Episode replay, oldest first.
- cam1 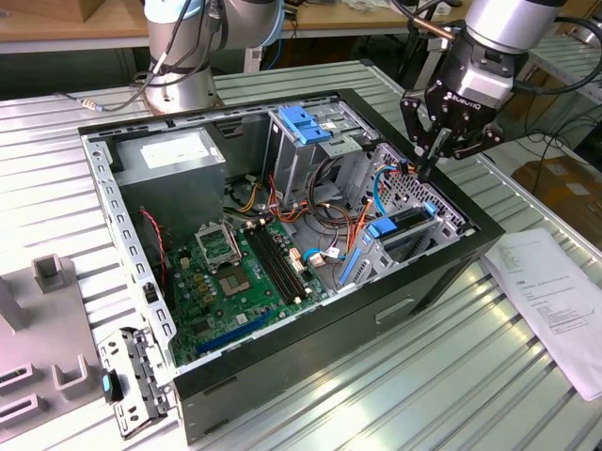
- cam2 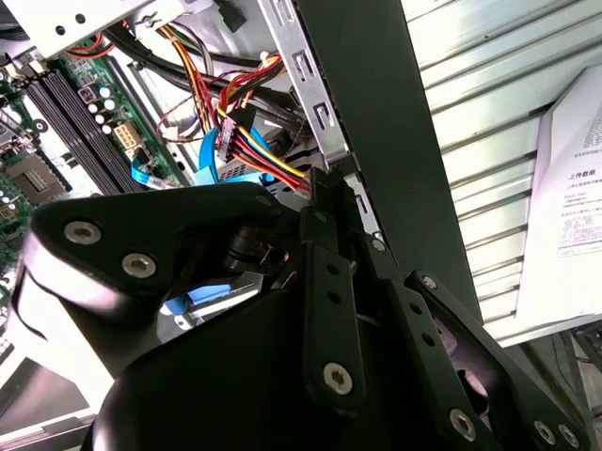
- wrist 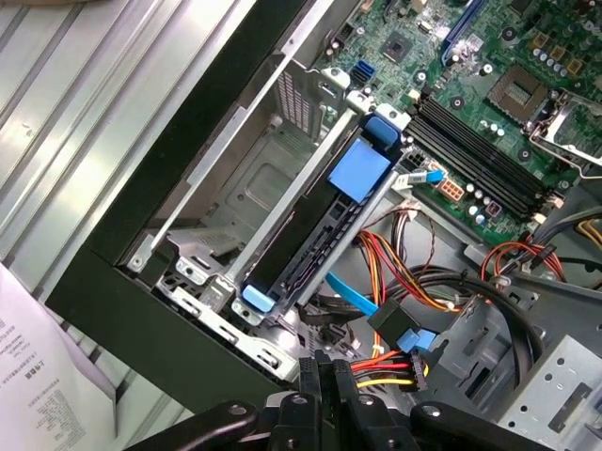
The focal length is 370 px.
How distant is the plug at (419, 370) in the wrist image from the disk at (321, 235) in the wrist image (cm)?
8.0
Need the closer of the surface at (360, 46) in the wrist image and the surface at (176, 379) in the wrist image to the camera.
surface at (176, 379) in the wrist image
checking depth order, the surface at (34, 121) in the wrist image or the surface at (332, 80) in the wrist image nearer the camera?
surface at (332, 80) in the wrist image
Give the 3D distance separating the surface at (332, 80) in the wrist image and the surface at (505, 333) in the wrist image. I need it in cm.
28.2
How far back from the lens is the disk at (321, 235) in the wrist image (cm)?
19.3
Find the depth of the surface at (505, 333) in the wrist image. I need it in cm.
33.5
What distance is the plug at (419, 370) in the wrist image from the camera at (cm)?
17.4
